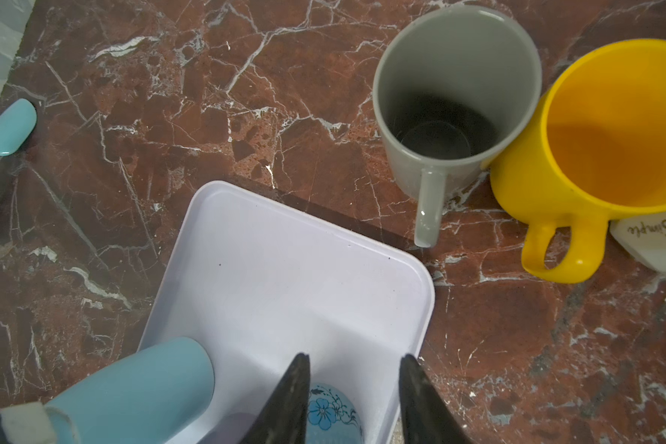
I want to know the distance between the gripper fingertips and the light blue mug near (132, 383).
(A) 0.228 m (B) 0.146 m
(A)
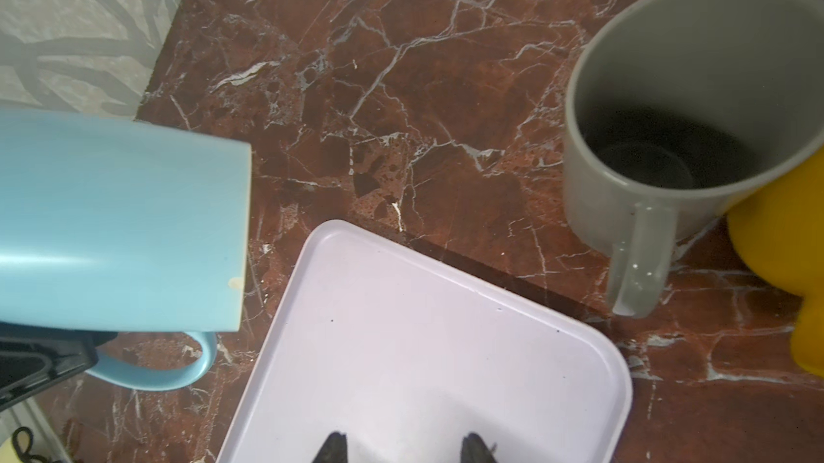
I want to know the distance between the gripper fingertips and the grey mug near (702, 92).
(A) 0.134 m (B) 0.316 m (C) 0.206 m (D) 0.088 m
(C)
